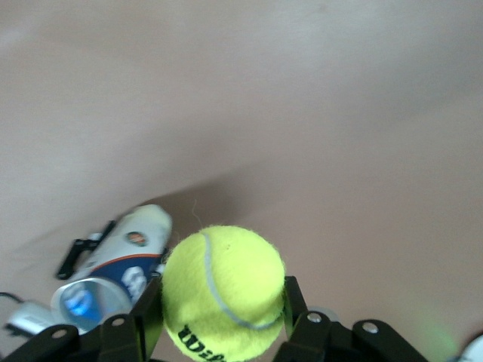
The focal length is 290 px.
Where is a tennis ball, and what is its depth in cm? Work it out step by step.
Location: (223, 277)
Edge pixels: (162, 292), (282, 295)
Span in the image = √((282 - 162)² + (295 - 292)²) = 120 px
True span ≈ 5.5 cm
Depth = focal length × true span / span in the image = 290 × 5.5 / 120 = 13.3 cm
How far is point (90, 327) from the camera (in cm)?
31.6
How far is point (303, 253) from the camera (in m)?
0.508
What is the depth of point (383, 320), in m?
0.557
